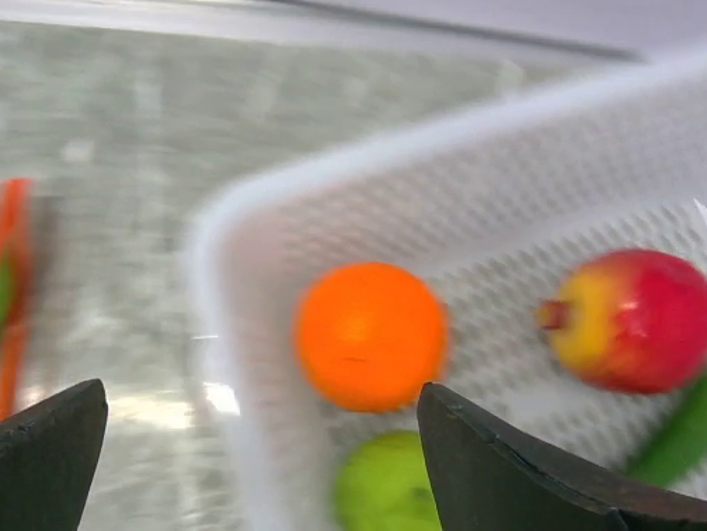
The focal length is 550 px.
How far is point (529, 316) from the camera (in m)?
0.325
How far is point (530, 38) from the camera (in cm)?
37.6
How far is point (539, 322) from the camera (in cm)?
32.5
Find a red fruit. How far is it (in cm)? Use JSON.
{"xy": [634, 319], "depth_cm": 25.3}
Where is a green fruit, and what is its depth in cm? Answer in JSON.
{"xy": [386, 496], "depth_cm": 24.3}
